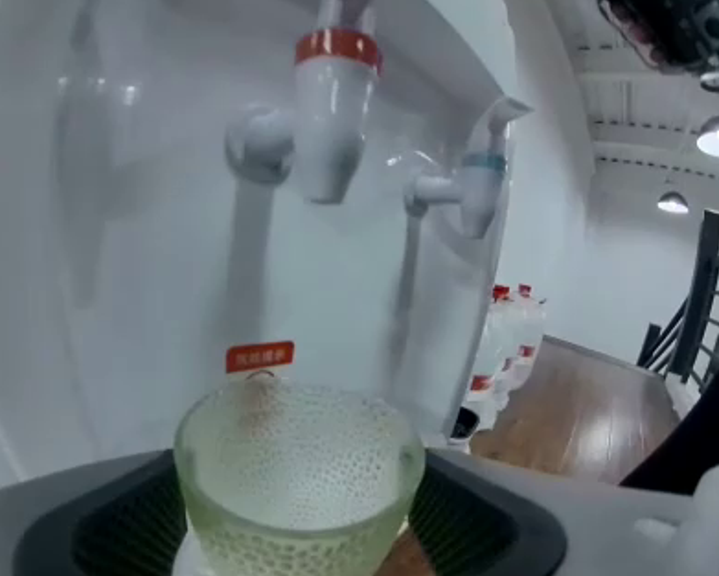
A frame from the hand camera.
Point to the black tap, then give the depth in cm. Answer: I'd need a view that shows the black tap, and this one doesn't.
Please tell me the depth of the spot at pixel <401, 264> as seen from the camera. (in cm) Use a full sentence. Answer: Looking through the camera, the spot at pixel <401, 264> is about 20.3 cm away.
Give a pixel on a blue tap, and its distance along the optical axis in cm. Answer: <473, 181>, 16.4 cm
